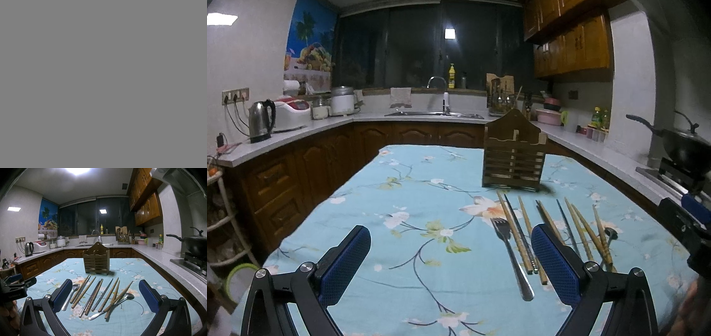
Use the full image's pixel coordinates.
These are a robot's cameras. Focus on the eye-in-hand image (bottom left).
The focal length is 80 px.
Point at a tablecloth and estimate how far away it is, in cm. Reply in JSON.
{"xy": [129, 320], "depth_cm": 15.5}
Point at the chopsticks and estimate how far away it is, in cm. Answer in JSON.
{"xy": [91, 295], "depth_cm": 27.3}
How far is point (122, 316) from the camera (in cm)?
17.4
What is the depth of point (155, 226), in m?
1.315
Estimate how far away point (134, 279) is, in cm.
37.3
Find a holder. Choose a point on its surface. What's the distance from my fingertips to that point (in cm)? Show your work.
Where the fingertips would meet: at (105, 278), depth ≈ 12.9 cm
Holder: at (96, 260), depth ≈ 44.9 cm
Ahead = object depth - fingertip depth = 44.9 - 12.9 = 32.0 cm
Right of the fingertips ≈ -4.9 cm
Down from the fingertips ≈ -1.5 cm
Straight-line distance = √(ahead² + right² + down²) = √(32.0² + (-4.9)² + (-1.5)²) = 32.4 cm
